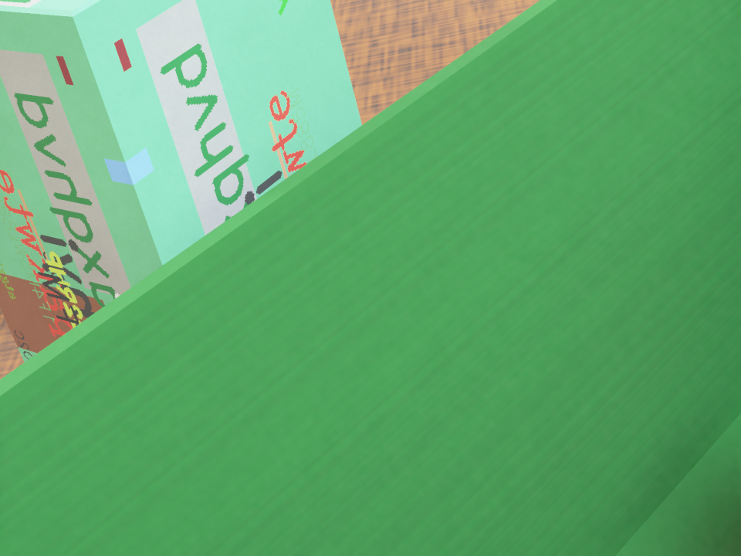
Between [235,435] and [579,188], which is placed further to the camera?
[579,188]

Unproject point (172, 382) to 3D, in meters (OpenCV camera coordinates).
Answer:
(-0.038, 0.020, 0.267)

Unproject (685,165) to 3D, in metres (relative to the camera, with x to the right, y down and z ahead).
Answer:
(0.087, -0.031, 0.388)

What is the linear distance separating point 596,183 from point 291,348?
0.357ft

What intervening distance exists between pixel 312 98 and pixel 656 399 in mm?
152

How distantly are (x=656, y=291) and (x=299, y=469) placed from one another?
0.454 ft

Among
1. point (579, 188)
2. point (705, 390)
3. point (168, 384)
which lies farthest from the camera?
point (705, 390)

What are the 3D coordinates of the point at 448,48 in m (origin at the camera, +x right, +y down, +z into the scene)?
(0.042, -0.124, 0.753)

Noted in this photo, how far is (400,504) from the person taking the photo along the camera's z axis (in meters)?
0.327

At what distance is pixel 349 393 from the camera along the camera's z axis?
12.01 inches

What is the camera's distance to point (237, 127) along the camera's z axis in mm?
297

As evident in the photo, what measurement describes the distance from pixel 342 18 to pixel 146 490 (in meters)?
0.591

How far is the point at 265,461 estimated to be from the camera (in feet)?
0.952

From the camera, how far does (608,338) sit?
379mm

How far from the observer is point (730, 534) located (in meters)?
0.403

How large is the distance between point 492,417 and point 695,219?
3.80 inches

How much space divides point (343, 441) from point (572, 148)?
9.7 cm

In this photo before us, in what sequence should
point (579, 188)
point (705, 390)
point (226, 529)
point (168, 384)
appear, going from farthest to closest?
point (705, 390), point (579, 188), point (226, 529), point (168, 384)

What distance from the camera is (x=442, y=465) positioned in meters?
0.336

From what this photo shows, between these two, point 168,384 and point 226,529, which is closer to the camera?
point 168,384

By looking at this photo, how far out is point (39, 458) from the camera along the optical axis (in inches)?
9.75

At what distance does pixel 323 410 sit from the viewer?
0.300 metres

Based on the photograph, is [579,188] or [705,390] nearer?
[579,188]
